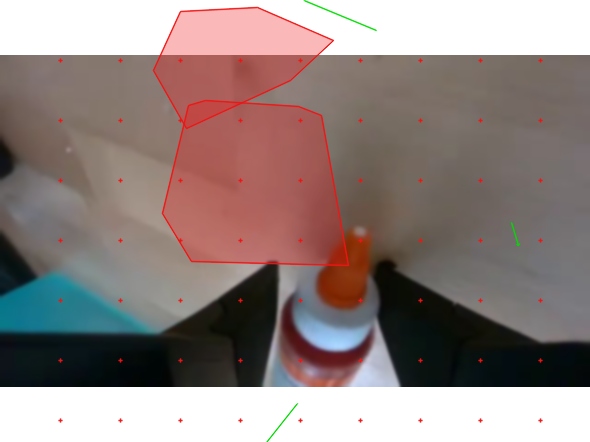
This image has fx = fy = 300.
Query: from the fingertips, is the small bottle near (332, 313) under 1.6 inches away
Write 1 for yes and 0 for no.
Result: 1
